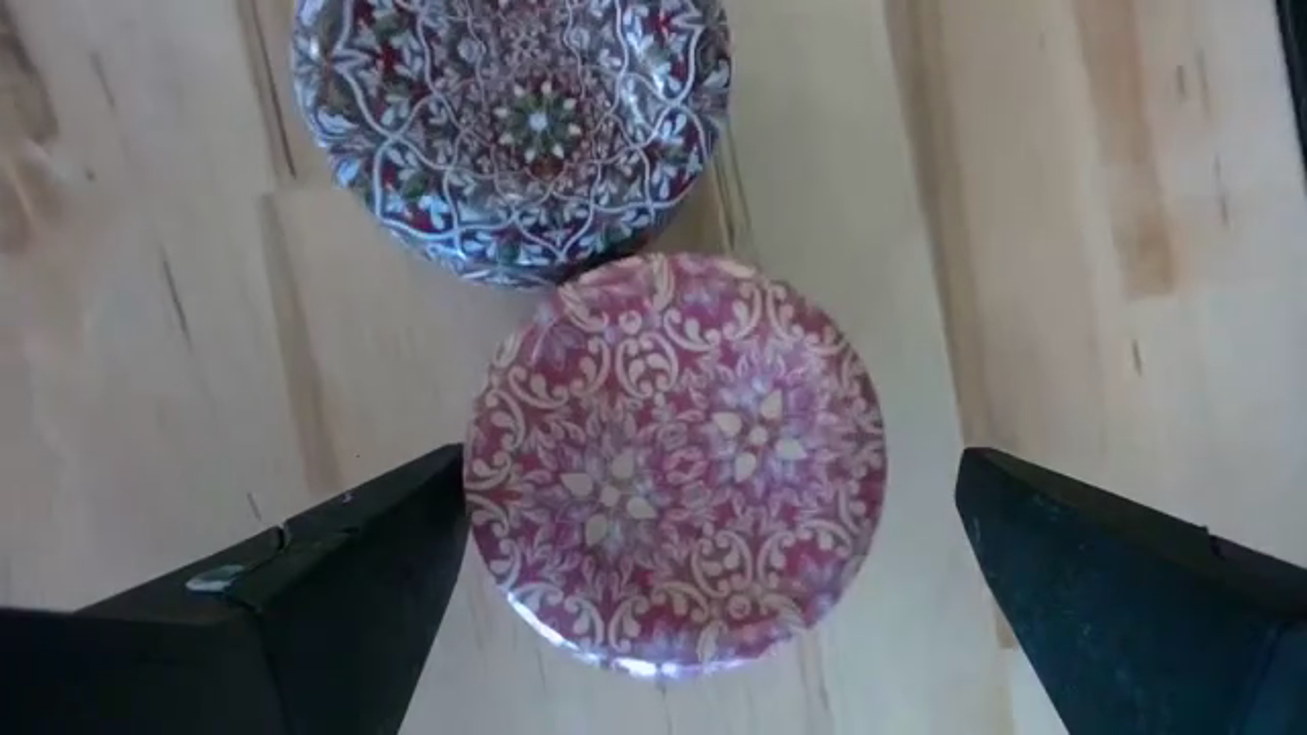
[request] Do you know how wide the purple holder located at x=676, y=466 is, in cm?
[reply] about 6.0cm
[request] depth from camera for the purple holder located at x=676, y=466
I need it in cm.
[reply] about 9.3cm
